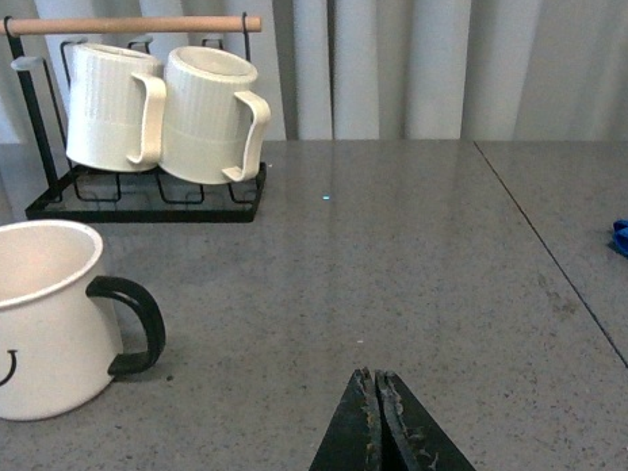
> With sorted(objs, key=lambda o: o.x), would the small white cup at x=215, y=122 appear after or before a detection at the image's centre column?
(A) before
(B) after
A
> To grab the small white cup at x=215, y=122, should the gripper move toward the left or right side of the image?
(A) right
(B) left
B
